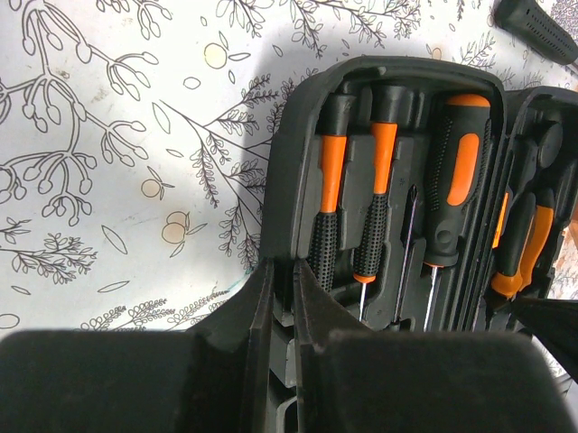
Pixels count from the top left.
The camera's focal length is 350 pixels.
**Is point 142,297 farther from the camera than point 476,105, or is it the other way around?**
point 476,105

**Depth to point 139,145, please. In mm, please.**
approx. 123 mm

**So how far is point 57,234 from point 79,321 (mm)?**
approx. 35 mm

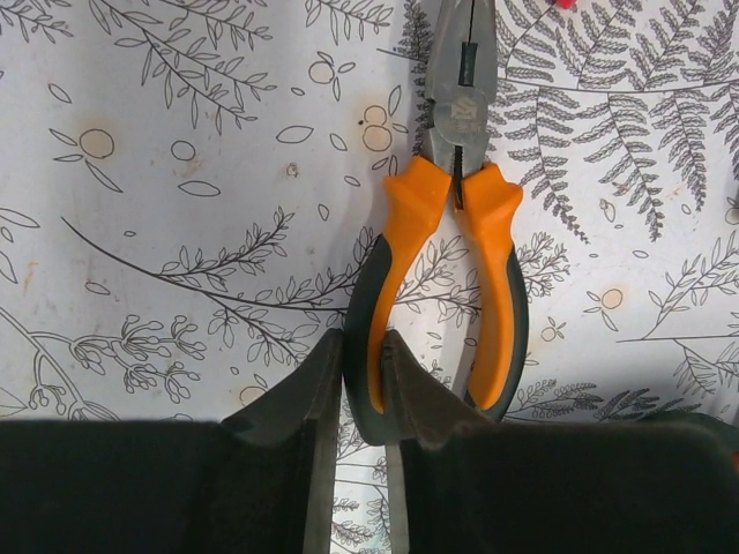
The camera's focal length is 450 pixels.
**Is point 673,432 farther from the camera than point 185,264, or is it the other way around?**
point 185,264

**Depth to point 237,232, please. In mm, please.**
approx. 135 mm

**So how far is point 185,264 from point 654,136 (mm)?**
approx. 160 mm

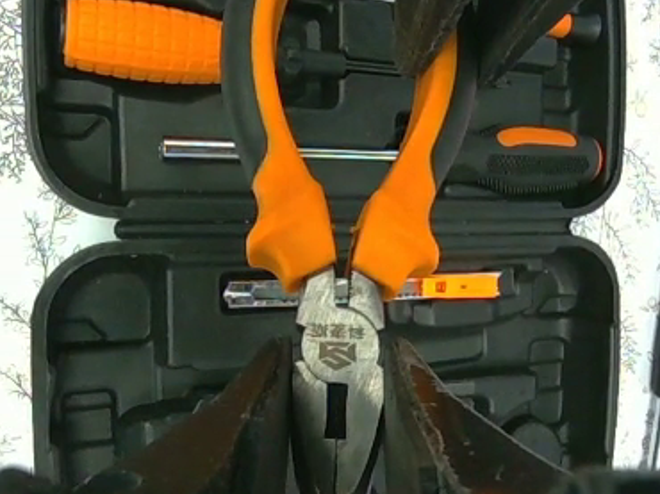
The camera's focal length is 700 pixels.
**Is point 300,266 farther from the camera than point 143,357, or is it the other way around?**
point 143,357

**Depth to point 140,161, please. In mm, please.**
approx. 258 mm

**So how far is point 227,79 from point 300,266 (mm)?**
approx. 46 mm

